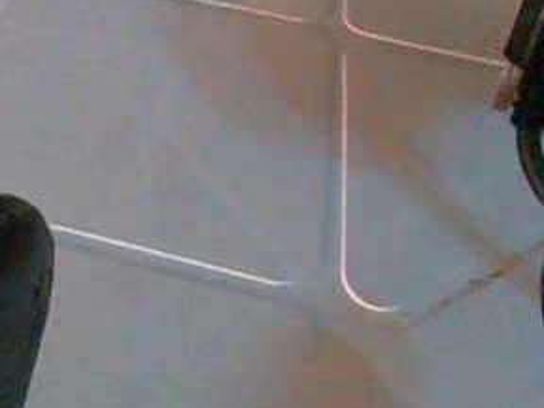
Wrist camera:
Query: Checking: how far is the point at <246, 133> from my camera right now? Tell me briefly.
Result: Estimated at 7.7 inches.
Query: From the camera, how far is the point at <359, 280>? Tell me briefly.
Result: Depth: 6.4 inches.
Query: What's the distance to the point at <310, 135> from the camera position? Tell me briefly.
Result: I'd say 7.8 inches.
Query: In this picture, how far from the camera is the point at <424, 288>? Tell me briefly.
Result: The camera is 6.4 inches from the point at <424, 288>.
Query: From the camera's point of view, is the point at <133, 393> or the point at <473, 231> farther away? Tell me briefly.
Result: Probably the point at <473, 231>.
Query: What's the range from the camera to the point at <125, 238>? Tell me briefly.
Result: Roughly 6.5 inches from the viewpoint.
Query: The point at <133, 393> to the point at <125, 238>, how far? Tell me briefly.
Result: Roughly 1.5 inches.
